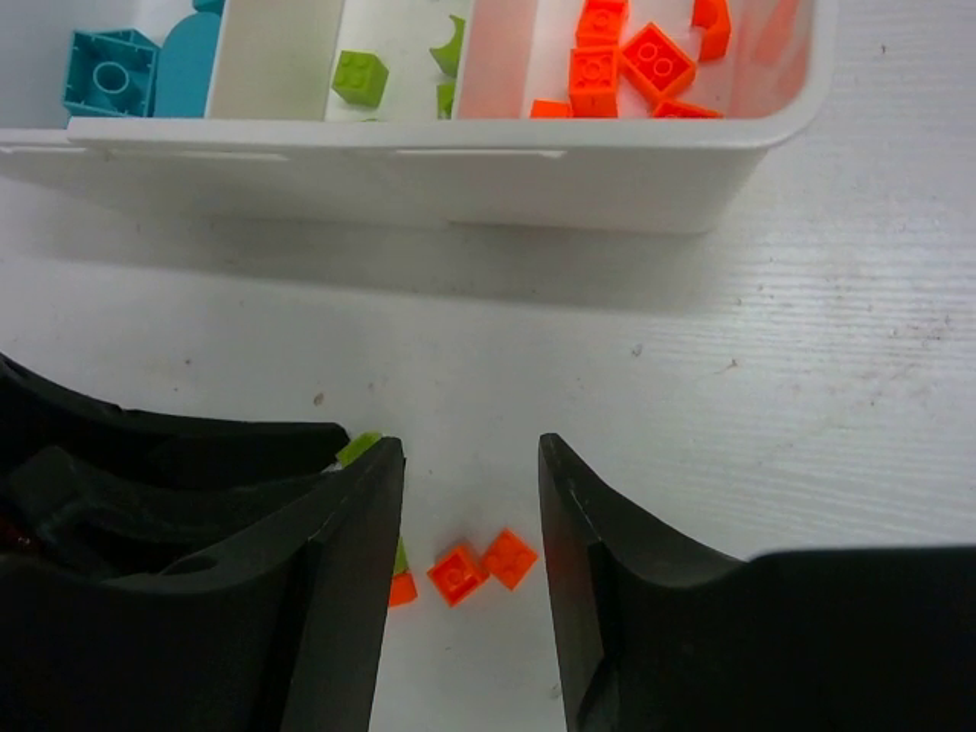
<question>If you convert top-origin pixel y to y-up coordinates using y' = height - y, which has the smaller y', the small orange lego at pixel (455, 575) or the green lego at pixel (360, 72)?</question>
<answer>the small orange lego</answer>
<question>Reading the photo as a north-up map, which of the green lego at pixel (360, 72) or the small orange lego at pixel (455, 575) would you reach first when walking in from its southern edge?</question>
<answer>the small orange lego</answer>
